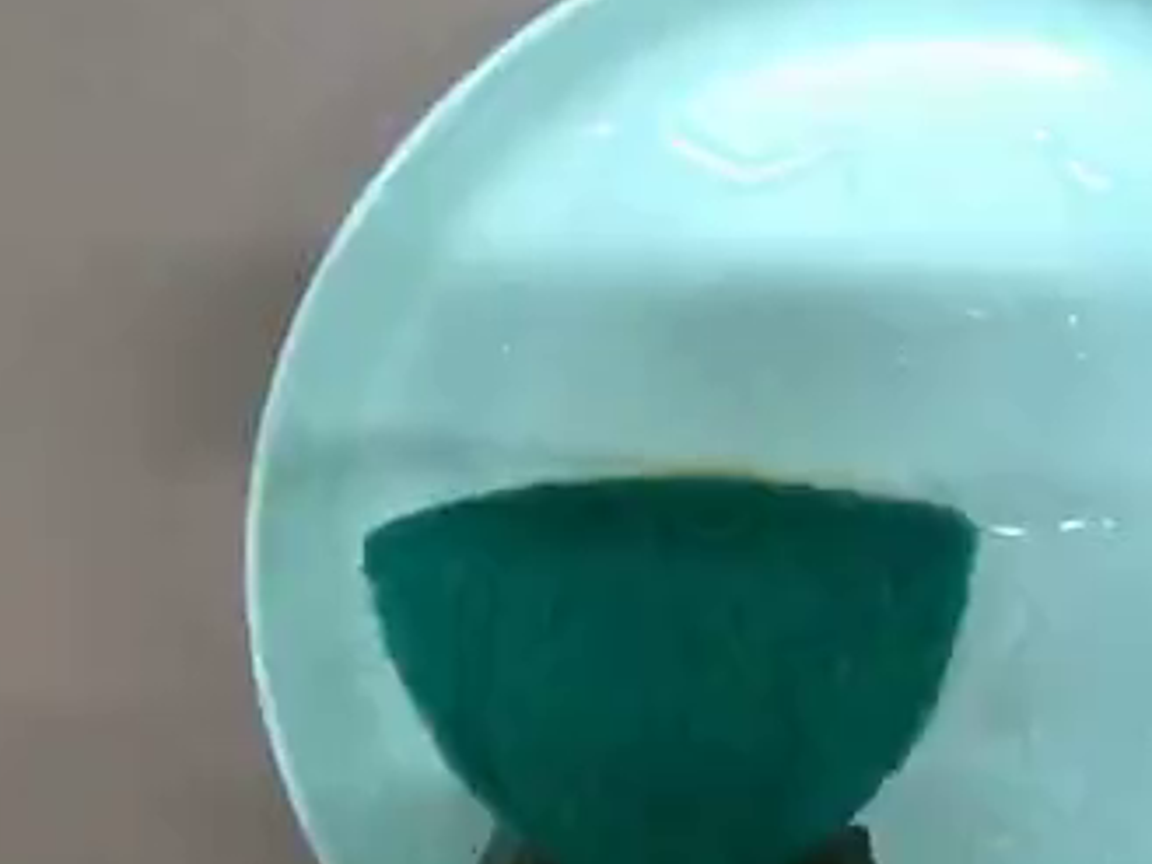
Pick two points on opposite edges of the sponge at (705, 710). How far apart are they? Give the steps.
Physical span ≈ 5.0 cm
Edge pixels: (426, 724), (936, 699)
Span in the image = sqrt((936 - 426)^2 + (724 - 699)^2) = 511 px
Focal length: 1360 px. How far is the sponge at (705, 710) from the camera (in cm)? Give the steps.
Depth = focal length * physical span / span in the image = 1360 * 5.0 / 511 = 13.3 cm
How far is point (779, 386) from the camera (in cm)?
18.8
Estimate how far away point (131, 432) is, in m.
0.20
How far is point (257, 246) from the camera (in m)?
0.19
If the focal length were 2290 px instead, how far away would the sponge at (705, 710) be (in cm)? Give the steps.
Depth = focal length * physical span / span in the image = 2290 * 5.0 / 511 = 22.4 cm
